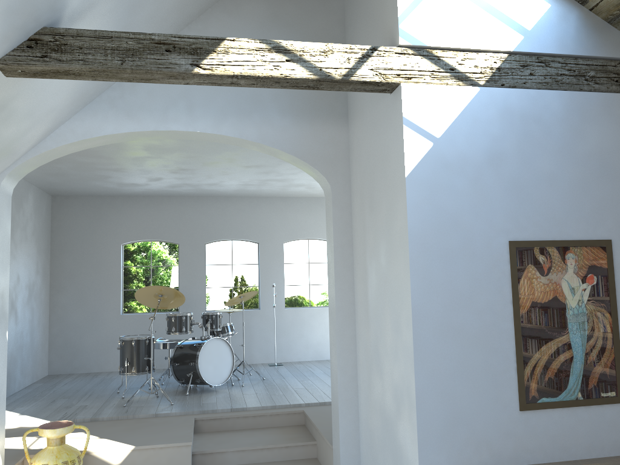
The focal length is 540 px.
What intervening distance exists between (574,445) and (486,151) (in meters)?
1.92

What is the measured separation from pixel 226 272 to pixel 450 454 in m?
6.75

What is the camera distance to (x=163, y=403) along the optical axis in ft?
20.6

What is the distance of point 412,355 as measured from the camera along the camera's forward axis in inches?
127

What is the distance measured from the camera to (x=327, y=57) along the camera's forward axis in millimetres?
3315

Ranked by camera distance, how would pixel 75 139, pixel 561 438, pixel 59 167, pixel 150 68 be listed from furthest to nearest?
pixel 59 167, pixel 75 139, pixel 561 438, pixel 150 68

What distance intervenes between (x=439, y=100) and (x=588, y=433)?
7.54 feet

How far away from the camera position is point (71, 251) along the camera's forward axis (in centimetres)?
896

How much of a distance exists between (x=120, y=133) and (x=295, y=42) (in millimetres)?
1765

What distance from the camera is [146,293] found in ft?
22.0

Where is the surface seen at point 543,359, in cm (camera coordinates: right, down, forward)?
(146, 79, 336)

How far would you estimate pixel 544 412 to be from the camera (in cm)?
333

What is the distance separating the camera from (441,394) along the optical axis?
322cm

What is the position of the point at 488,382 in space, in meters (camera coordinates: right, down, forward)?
(1.09, 0.92, 3.28)

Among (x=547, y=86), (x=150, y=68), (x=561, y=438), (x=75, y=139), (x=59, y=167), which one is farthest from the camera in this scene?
(x=59, y=167)

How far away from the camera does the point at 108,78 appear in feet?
10.5

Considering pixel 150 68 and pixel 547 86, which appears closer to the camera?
pixel 150 68

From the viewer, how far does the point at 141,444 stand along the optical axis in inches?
187

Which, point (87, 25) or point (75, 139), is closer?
point (87, 25)

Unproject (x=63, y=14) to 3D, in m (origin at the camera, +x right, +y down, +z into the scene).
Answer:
(-1.41, -1.25, 3.07)

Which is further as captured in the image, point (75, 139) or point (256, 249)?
point (256, 249)

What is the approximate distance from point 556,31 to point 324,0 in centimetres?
199

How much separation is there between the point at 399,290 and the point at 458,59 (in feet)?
5.07
